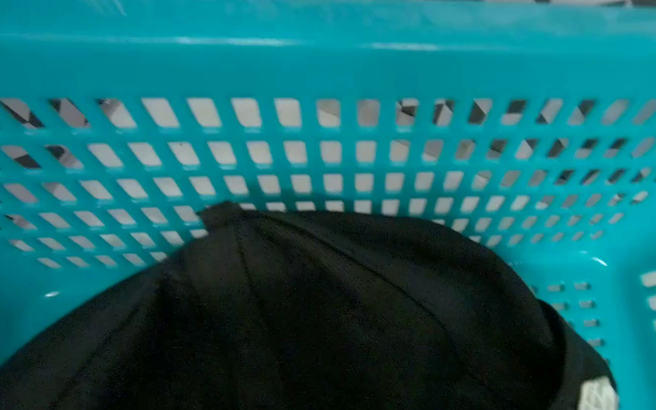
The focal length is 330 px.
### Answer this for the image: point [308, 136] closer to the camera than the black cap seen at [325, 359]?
yep

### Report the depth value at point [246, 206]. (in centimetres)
14.9 cm

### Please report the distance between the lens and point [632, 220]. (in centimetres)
15.6 cm

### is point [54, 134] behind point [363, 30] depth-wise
yep

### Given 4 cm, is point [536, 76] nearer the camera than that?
nope

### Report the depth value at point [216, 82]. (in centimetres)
9.8 cm

